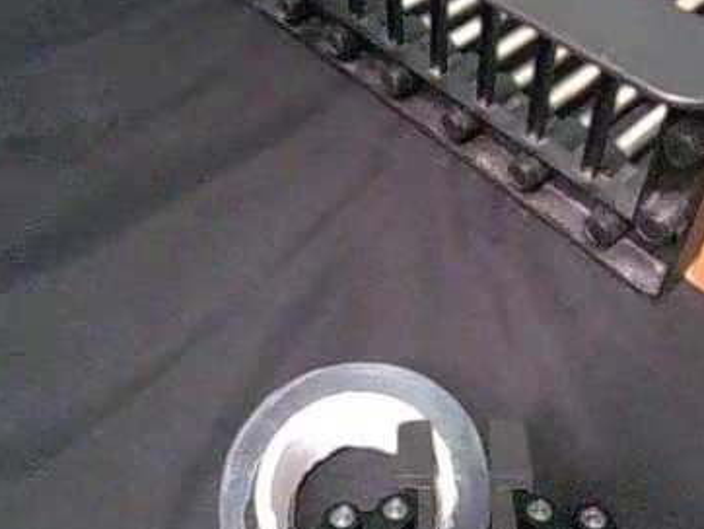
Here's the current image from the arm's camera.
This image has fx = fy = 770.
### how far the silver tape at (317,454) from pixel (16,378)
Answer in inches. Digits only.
3.7

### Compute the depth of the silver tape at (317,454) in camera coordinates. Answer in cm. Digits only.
19.8

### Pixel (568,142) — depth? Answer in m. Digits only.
0.243

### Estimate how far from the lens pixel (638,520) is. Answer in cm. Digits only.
18.7

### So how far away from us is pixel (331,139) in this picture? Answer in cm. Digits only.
27.8

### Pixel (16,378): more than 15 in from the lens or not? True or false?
false

